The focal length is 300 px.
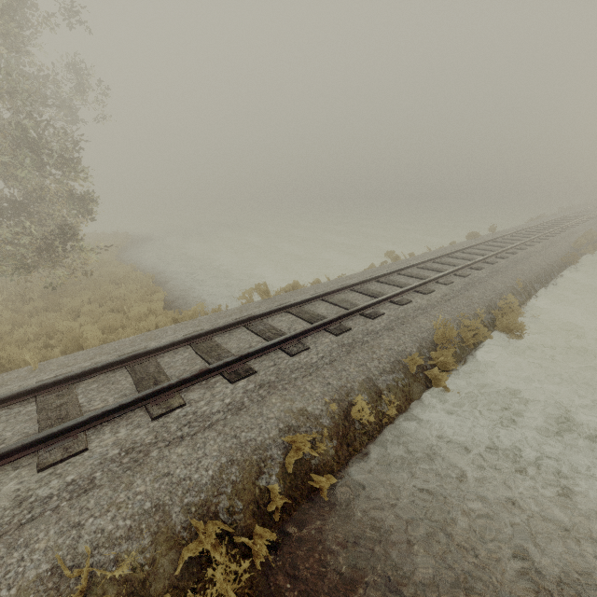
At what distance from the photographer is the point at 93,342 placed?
7.61 m

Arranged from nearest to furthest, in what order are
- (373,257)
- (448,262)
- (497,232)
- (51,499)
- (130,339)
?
(51,499) < (130,339) < (448,262) < (373,257) < (497,232)

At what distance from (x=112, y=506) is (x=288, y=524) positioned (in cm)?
219

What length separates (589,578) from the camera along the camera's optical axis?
11.1ft

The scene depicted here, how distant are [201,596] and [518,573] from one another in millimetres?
3582

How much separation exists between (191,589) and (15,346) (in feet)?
24.8

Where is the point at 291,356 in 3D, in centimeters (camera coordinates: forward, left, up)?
(638, 15, -125)

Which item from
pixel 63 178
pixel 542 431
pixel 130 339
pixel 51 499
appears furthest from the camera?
pixel 63 178

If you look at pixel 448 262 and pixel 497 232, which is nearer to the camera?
pixel 448 262

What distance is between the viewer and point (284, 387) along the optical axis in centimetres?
566

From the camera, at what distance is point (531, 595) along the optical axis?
3248 millimetres

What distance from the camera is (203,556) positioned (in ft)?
11.3

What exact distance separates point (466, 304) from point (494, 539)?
6.82m

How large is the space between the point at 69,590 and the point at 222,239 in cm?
2524

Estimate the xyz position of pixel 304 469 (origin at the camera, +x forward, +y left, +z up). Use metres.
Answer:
(4.41, -0.09, -2.53)

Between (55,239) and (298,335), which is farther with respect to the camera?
(55,239)

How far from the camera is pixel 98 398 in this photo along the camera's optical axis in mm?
5246

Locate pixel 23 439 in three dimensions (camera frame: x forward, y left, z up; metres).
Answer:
(4.12, 3.79, -1.95)

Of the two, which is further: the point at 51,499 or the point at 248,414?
the point at 248,414

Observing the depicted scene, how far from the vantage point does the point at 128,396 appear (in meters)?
5.29
